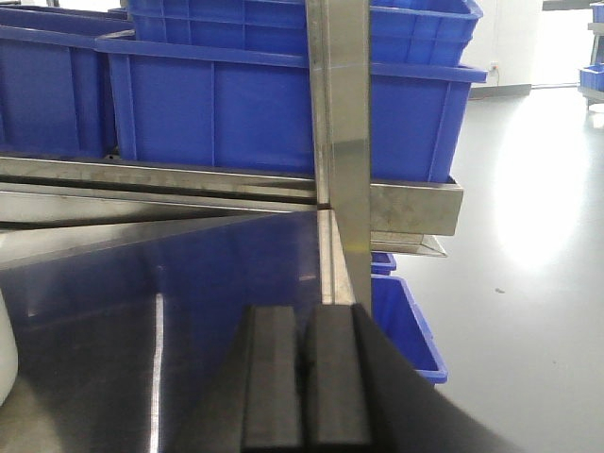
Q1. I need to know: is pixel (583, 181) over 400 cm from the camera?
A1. Nope

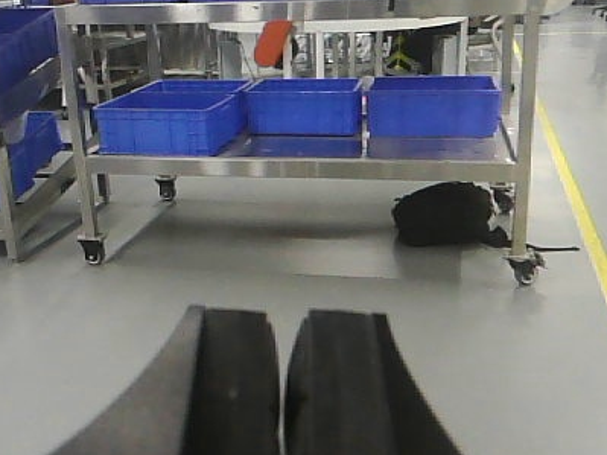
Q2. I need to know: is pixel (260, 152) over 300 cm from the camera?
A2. Nope

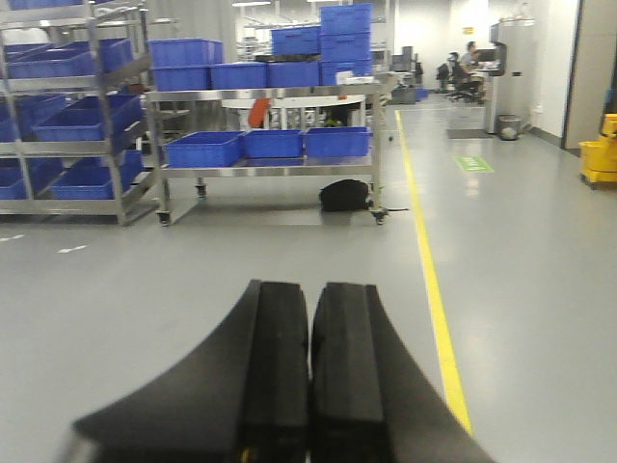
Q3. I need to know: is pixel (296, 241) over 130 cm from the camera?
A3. Yep

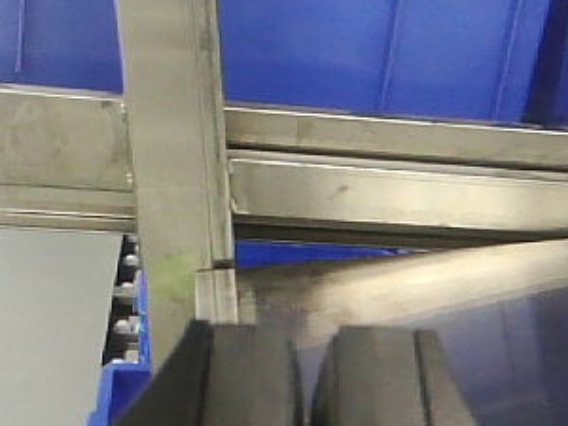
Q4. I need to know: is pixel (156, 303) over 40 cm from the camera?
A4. Yep

